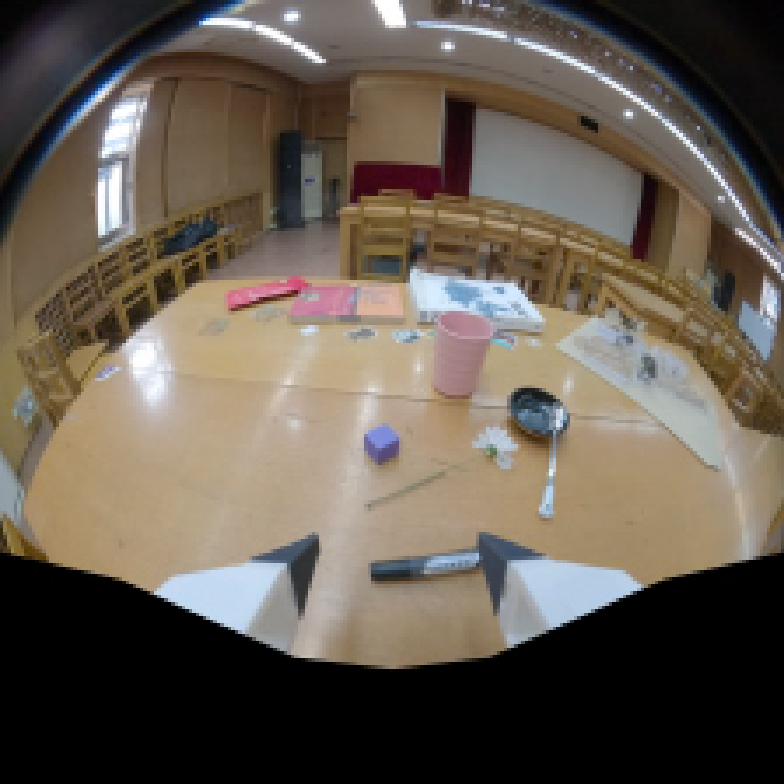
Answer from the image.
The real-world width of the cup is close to 6 cm.
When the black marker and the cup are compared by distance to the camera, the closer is the black marker.
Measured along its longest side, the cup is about 12 cm.
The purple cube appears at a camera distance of 33 cm.
